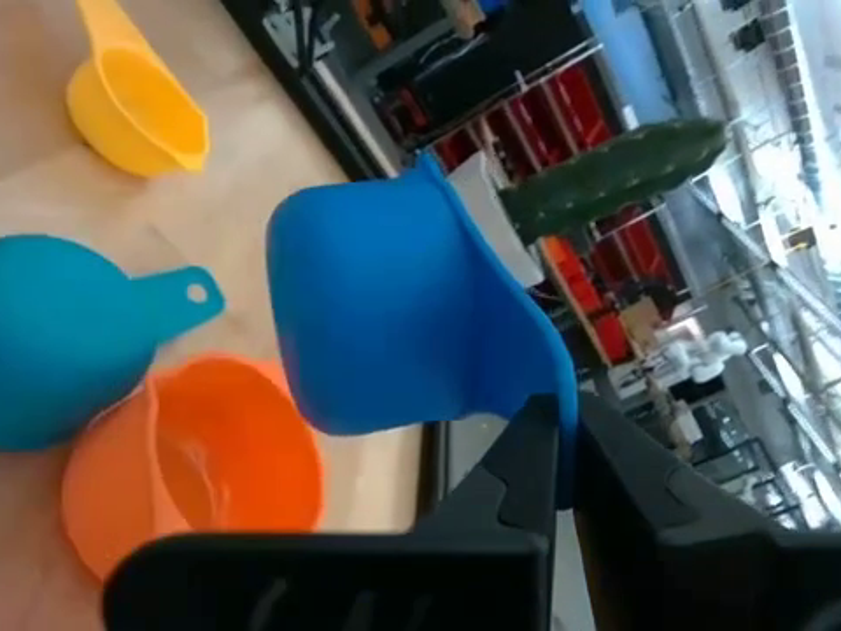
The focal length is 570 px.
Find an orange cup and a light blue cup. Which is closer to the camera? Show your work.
Orange cup: at (198, 458), depth ~ 25.2 cm
Light blue cup: at (53, 325), depth ~ 18.0 cm
Depths: 18.0 < 25.2
Answer: light blue cup
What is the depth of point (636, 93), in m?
4.632
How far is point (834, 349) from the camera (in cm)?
478.1
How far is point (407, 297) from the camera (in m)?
0.140
